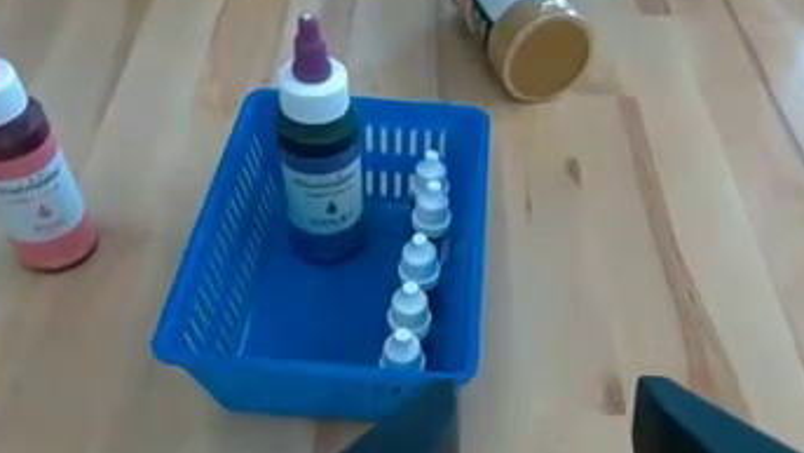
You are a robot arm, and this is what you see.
### Would you mind estimating how wide the small purple-tipped bottle is in centimetres?
3.1 cm

